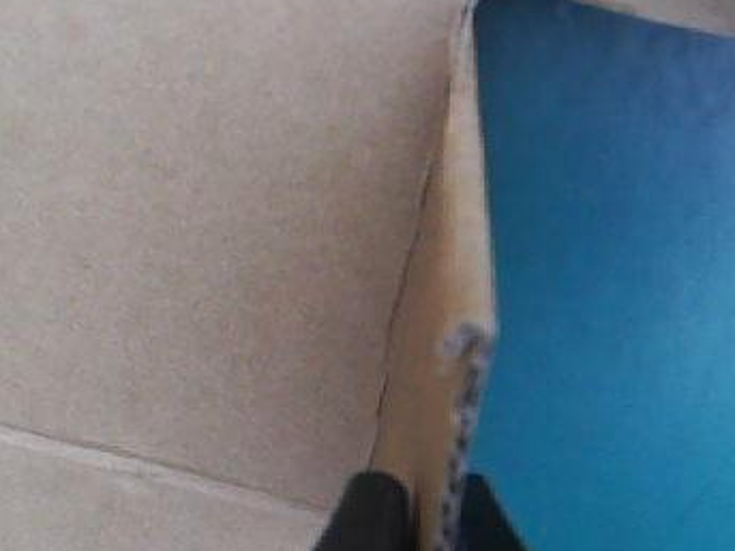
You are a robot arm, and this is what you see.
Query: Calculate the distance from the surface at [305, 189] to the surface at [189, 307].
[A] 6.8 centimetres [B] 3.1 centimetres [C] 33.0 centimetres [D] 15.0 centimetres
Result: B
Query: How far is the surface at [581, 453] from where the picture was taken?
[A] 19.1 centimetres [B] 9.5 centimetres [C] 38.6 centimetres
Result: A
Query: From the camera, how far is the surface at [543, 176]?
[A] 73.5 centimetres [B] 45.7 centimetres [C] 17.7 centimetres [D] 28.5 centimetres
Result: C
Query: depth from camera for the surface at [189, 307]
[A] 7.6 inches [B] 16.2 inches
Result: A
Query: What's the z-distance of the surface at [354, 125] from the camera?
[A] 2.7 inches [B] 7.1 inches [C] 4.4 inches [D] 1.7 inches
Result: B
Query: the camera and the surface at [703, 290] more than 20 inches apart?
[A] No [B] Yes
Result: A
